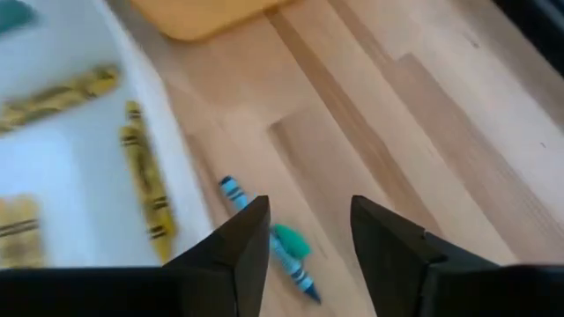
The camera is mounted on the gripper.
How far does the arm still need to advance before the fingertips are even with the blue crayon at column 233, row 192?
64mm

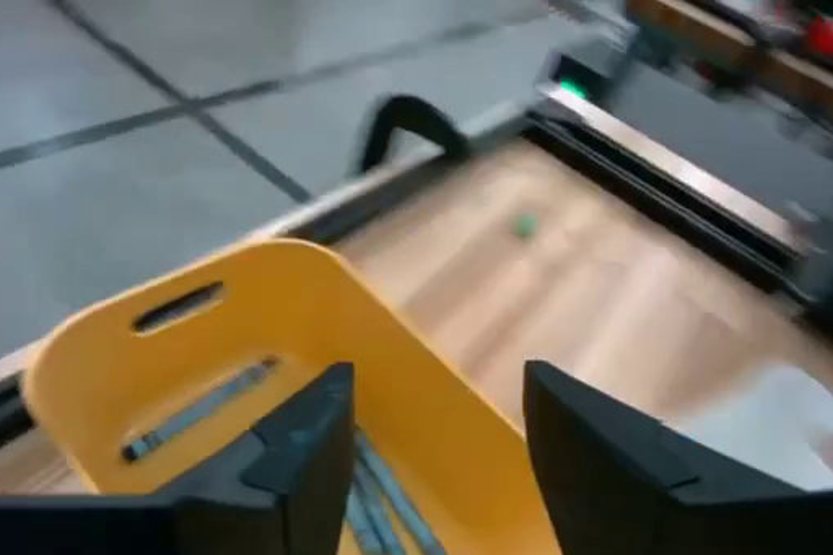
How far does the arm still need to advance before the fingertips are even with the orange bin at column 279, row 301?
167mm

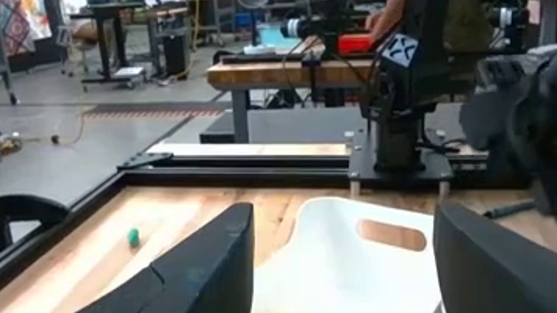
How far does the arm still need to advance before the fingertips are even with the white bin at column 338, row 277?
250mm

